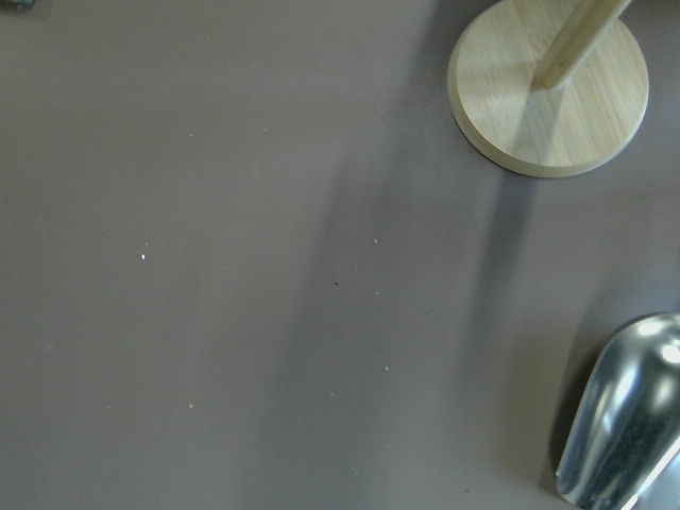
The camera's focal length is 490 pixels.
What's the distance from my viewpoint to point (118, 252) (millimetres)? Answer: Its depth is about 379 millimeters.
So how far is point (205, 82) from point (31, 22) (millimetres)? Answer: About 166 millimeters apart.
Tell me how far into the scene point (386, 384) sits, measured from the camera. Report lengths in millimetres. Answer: 352 millimeters or so.
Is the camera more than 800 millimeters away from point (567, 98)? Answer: nope
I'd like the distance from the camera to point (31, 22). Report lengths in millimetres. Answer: 418 millimeters or so.
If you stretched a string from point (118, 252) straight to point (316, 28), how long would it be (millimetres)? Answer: Roughly 239 millimeters in a straight line.
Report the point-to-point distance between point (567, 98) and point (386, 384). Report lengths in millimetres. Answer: About 252 millimeters apart.
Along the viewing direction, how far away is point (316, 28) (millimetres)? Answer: Depth: 403 millimeters.
